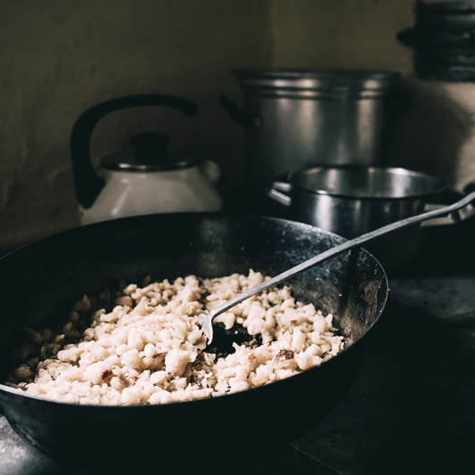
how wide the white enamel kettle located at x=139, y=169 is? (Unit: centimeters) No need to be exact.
about 17cm
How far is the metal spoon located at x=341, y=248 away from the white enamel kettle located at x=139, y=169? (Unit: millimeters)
about 260mm
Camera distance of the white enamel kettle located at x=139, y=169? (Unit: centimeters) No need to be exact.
about 70cm
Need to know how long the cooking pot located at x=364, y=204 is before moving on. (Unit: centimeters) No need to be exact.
about 23cm
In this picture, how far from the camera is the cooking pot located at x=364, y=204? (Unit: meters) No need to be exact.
about 0.67m
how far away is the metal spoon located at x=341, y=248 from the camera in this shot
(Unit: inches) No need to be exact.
about 23in
